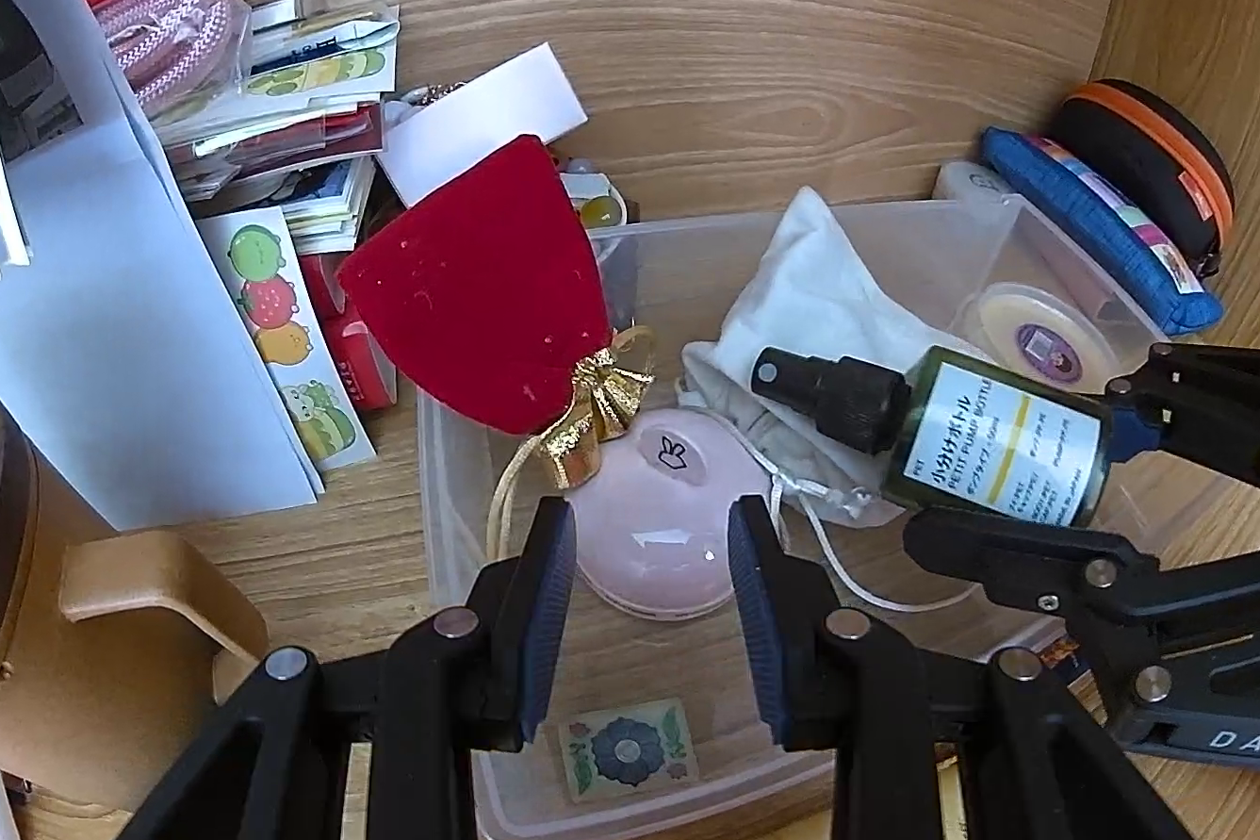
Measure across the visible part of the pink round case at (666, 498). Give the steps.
Actual size ≈ 6.2 cm
Edges: (625, 612), (699, 412)
Size in pixels = √((699 - 625)² + (612 - 412)²) = 213 px
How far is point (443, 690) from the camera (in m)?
0.06
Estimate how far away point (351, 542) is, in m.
0.18
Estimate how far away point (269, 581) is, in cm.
16.0
